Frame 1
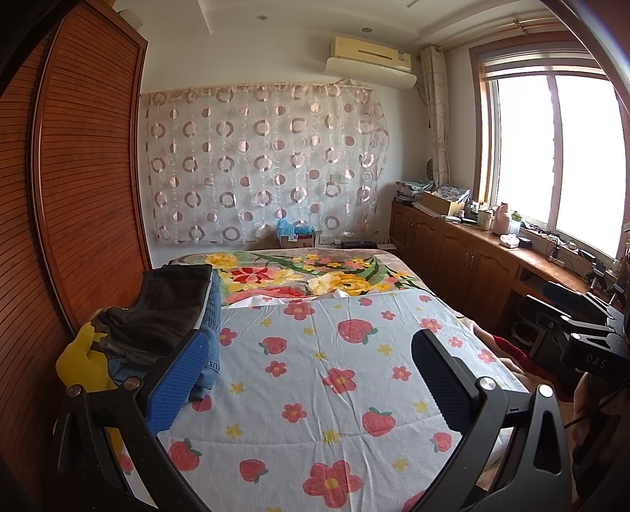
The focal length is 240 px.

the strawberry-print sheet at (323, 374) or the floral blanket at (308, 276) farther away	floral blanket
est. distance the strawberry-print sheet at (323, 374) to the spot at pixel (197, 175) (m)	1.91
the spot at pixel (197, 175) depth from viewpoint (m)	1.75
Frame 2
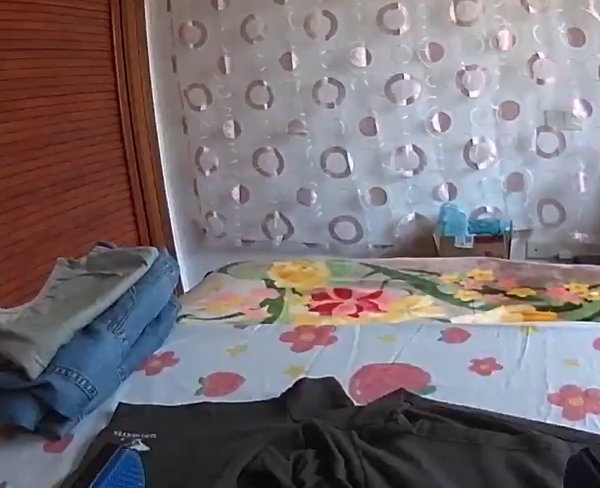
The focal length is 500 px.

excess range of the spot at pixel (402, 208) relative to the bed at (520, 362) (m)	1.69
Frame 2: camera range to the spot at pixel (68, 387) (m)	0.39
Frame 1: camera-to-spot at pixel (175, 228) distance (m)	1.89
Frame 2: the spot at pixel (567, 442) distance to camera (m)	0.28
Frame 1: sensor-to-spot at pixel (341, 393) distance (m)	0.32
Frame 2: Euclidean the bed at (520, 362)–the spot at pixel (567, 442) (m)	0.12
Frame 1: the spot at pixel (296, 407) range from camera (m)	0.30
